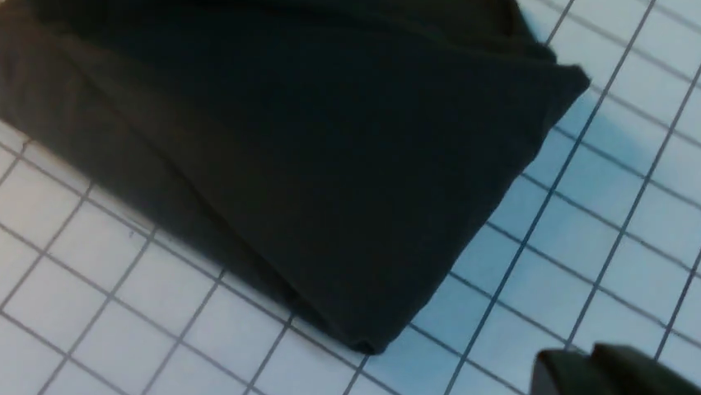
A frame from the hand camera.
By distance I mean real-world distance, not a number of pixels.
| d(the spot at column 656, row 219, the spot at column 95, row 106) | 34 centimetres |
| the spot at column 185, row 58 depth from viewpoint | 42 centimetres |
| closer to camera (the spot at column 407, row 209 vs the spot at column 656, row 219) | the spot at column 407, row 209 |
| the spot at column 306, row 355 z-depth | 42 centimetres |
